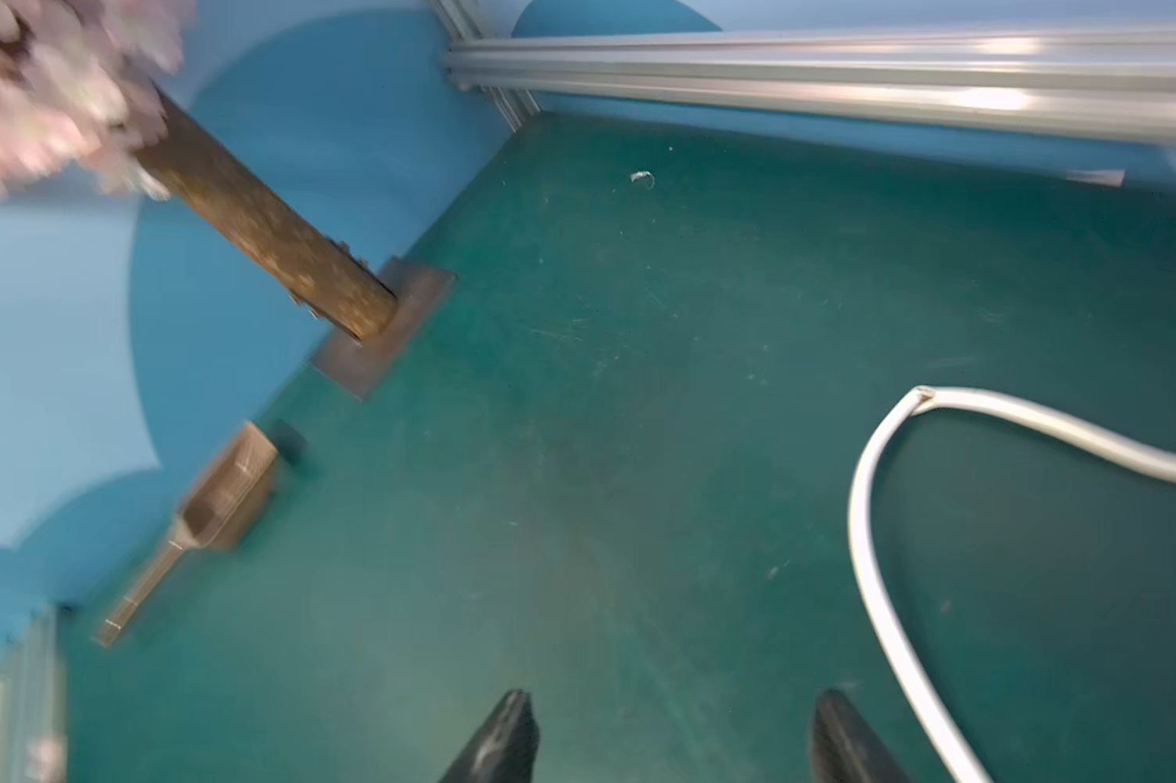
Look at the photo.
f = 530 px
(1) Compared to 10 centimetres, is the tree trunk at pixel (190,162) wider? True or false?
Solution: False
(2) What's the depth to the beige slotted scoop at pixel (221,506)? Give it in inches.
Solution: I'd estimate 19.8 inches.
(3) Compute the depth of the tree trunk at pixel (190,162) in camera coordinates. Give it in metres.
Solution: 0.408 metres.
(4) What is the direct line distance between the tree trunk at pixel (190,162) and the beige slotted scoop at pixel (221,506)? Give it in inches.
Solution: About 11.1 inches, straight-line.
